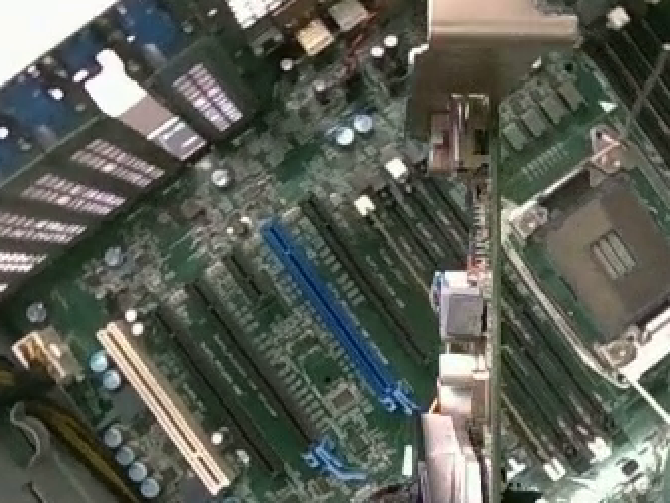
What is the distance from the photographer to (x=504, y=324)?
13.54 inches

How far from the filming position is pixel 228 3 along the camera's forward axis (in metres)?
0.289

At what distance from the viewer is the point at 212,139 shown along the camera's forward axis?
0.348 meters

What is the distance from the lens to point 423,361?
343 mm

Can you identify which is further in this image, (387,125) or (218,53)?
(387,125)

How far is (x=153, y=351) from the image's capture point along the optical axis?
354 millimetres

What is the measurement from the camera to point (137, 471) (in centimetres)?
34.5

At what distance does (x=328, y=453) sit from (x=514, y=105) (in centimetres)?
17.3

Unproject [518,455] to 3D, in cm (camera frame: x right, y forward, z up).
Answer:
(8.1, 34.2, -9.1)

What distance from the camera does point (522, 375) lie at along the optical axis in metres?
0.343

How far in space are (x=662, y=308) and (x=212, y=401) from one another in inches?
7.98

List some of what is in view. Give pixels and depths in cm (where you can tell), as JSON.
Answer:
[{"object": "empty CPU socket", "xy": [614, 250], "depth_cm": 34.3}, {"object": "gpu", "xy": [457, 375]}, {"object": "motherboard", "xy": [272, 395], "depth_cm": 34.3}]

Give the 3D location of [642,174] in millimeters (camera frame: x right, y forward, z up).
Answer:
(138, 345, 35)

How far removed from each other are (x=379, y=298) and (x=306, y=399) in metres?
0.055

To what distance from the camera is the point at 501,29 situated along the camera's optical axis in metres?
0.121

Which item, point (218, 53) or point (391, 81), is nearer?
point (218, 53)

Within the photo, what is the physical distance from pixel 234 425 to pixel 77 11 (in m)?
0.198
